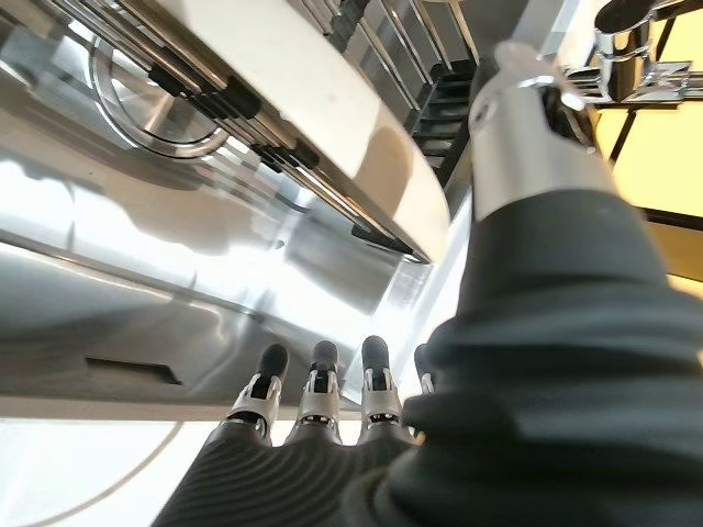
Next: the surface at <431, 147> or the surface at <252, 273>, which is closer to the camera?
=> the surface at <431, 147>
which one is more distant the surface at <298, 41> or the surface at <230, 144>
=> the surface at <230, 144>
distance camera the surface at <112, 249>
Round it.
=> approx. 34 cm
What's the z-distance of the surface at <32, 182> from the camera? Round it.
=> approx. 29 cm
